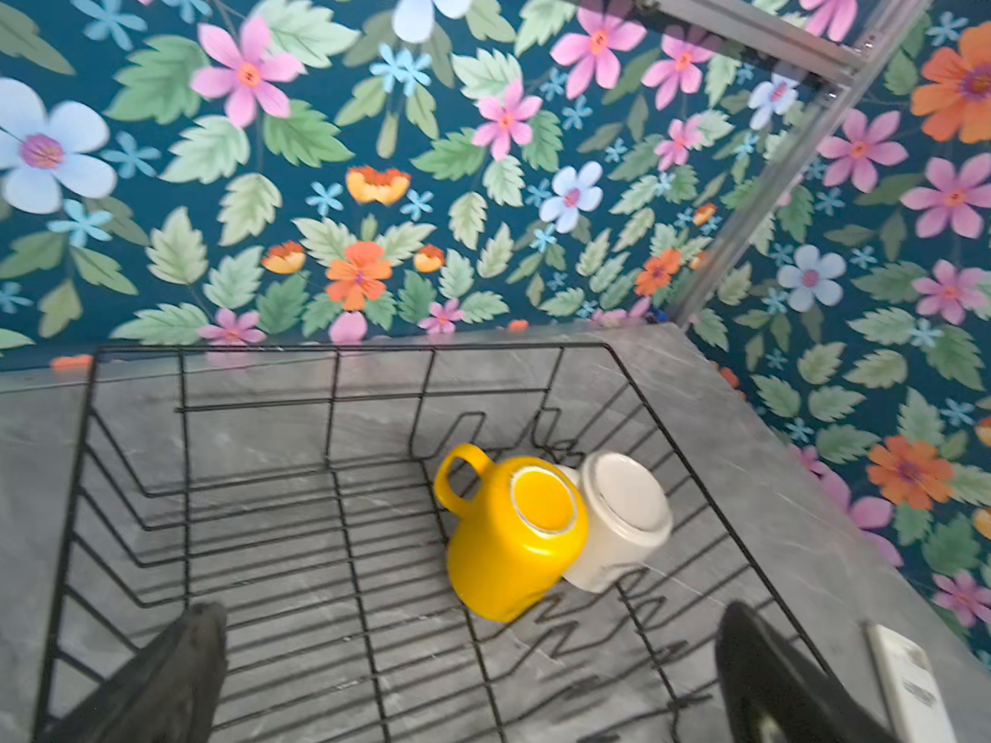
Is the white mug at x=618, y=485 right of the gripper or left of it? Reply in plain English.
Answer:
To grasp the white mug at x=618, y=485, the jaws have to slide right.
How far is the fingertip position from the yellow mug at x=520, y=536? Reply in plain English.
Answer:
The yellow mug at x=520, y=536 is located 25.3 cm from the end effector's fingertips.
From the tips of the fingers, how far forward along the approach axis is the white mug at x=618, y=485? Reply in plain English.
Answer:
Along where the gripper points, the separation between its tips and the white mug at x=618, y=485 is 25.9 cm.
